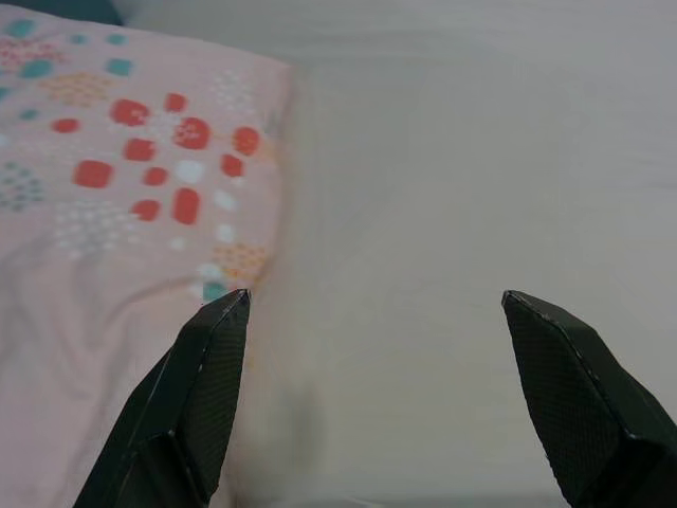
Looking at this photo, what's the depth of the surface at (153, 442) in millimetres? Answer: 67 mm.
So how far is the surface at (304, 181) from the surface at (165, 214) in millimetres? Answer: 172 mm.
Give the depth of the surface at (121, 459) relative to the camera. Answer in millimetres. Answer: 63 mm.
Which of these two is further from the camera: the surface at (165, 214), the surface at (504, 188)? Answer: The surface at (504, 188).
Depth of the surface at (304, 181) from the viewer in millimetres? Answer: 491 mm.
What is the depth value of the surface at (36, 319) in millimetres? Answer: 298 mm.
